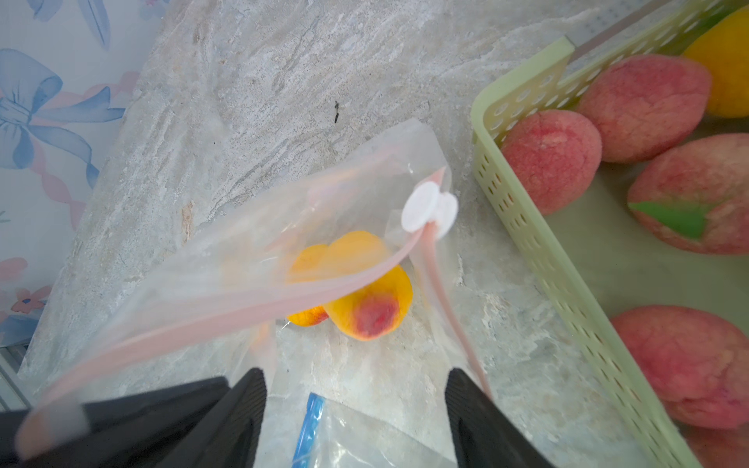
Input: What is the lateral distance, with direction, from the gripper tips to the peach @ 643,103?
1. 173 millimeters to the left
2. 173 millimeters to the right
Output: 2
Input: The green basket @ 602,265 — left of the gripper or not?
1. Yes
2. No
Output: 2
Input: How far ahead of the fingertips is the green basket, measured along the gripper's pointing direction?
1. 105 millimeters
2. 38 millimeters
3. 63 millimeters
Output: 1
Input: What advance is still needed to bring the fingertips level with the peach @ 643,103?
1. 234 millimeters
2. 478 millimeters
3. 115 millimeters
Output: 3
